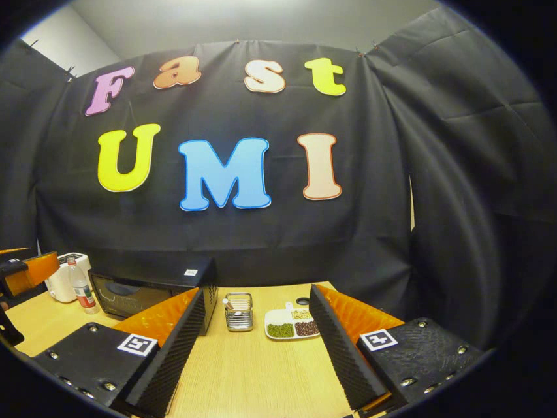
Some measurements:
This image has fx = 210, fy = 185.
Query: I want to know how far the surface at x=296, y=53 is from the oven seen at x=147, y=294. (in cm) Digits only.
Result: 128
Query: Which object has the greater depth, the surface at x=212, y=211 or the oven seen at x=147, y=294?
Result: surface at x=212, y=211
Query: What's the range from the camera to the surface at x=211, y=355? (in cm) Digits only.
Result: 35
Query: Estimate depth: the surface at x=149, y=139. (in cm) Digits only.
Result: 68
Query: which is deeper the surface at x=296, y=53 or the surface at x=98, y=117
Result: surface at x=296, y=53
